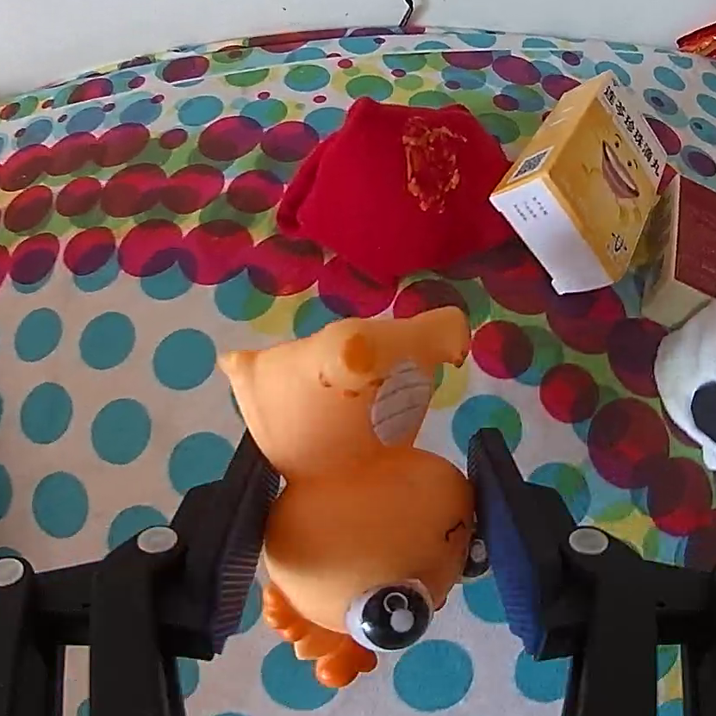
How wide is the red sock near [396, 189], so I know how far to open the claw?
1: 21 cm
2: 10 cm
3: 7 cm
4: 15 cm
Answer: 3: 7 cm
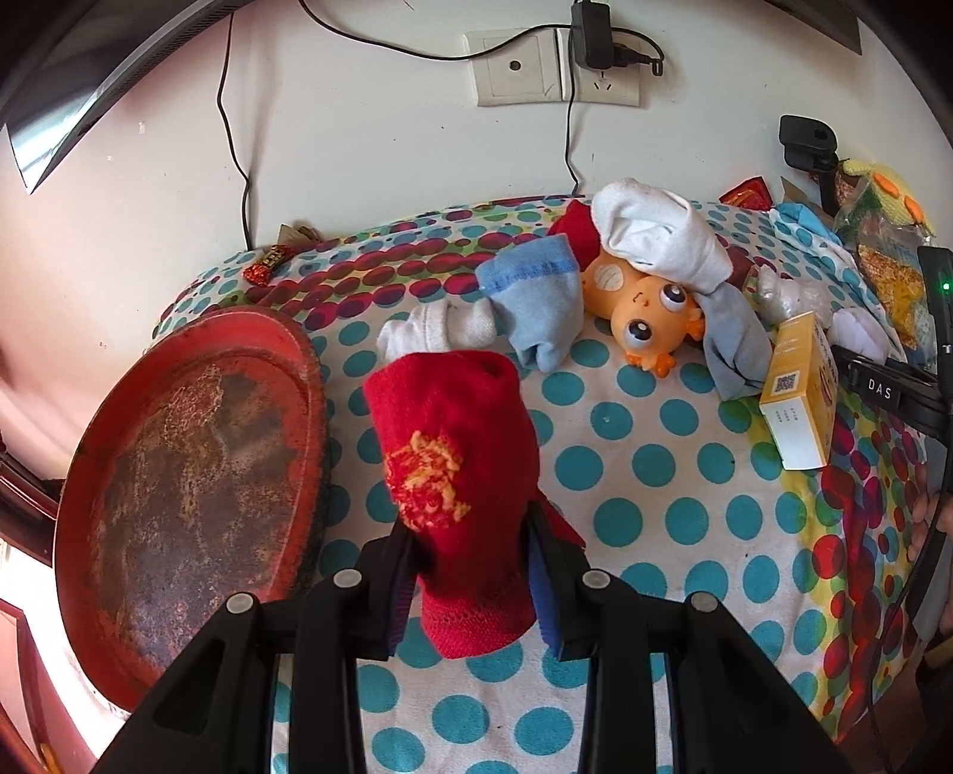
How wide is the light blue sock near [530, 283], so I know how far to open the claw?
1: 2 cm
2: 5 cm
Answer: 2: 5 cm
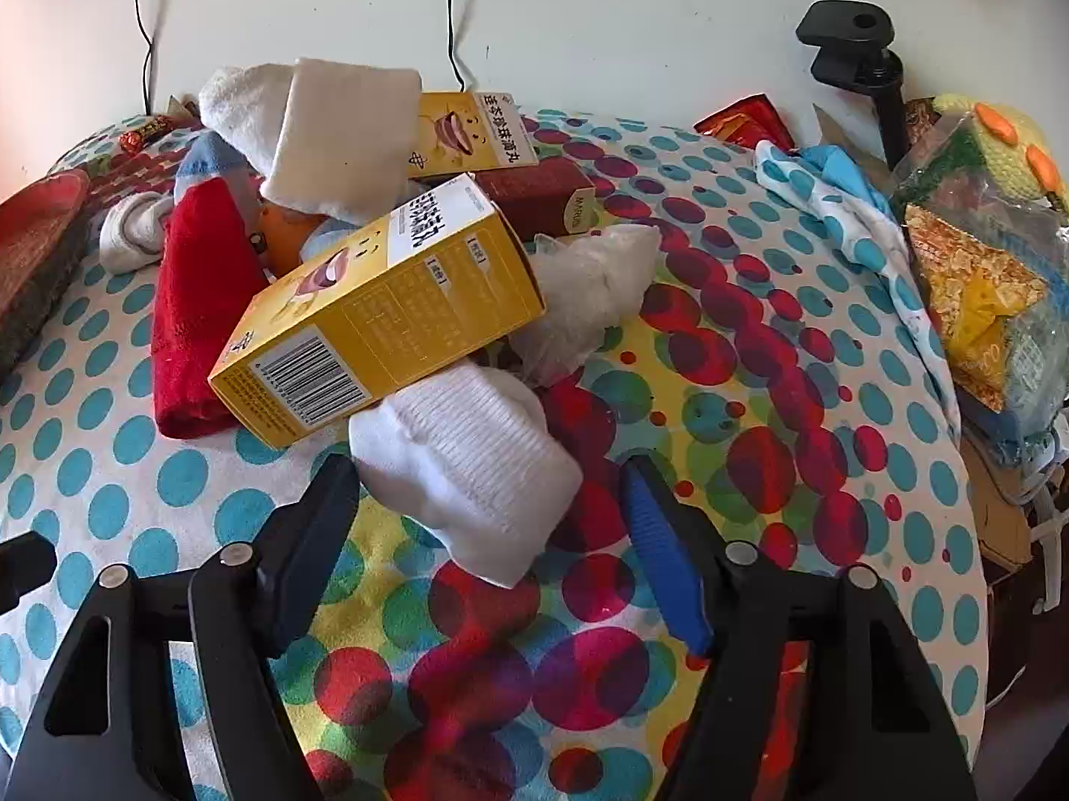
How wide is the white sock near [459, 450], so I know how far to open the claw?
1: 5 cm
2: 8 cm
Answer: 1: 5 cm
